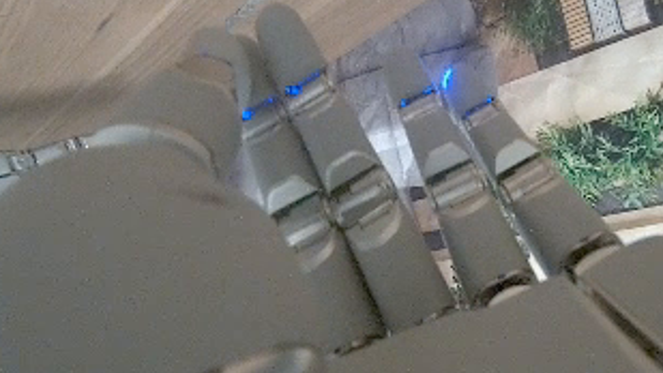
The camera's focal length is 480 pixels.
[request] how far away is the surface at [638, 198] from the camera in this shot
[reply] 524 mm
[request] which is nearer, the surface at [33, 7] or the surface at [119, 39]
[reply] the surface at [33, 7]
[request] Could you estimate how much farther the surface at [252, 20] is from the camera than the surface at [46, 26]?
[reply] 104 mm
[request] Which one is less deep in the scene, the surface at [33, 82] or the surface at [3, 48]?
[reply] the surface at [3, 48]
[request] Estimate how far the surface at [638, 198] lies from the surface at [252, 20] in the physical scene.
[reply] 490 mm
